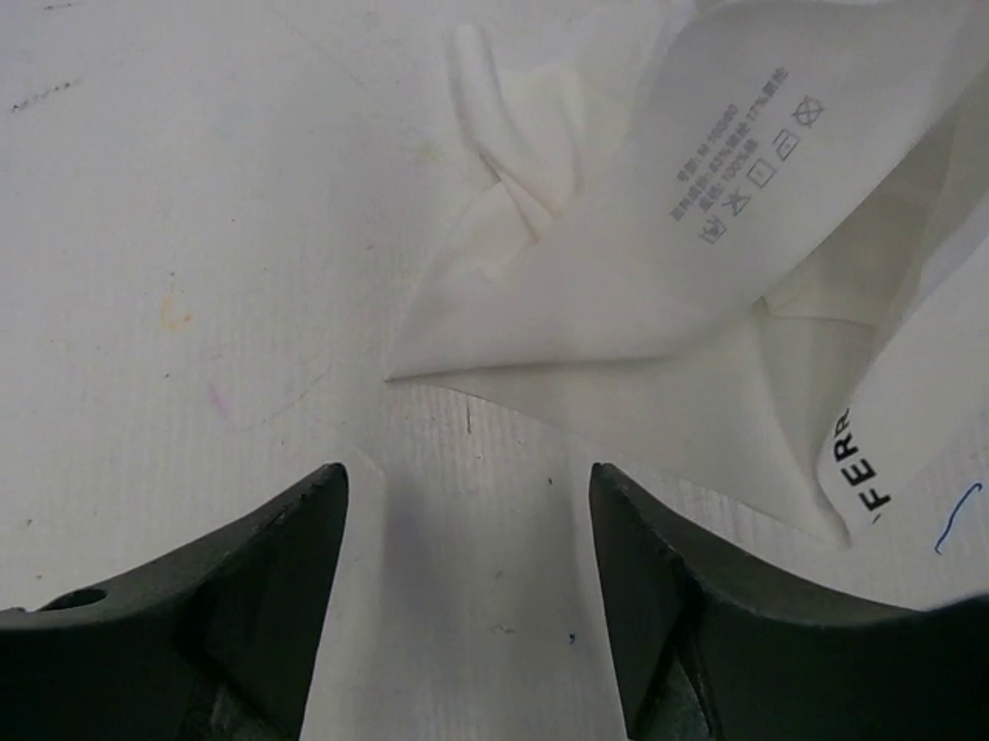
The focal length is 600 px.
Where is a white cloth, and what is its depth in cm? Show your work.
Location: (592, 255)
Endpoints: (480, 156), (907, 271)
Apparent size = √((907 − 480)² + (271 − 156)²) = 442 px
True size ≈ 13.7 cm
Depth = focal length × true size ÷ apparent size = 600 × 13.7 ÷ 442 = 18.6 cm
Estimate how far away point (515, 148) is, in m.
0.196
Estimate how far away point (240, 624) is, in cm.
8.5
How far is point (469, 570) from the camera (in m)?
0.173
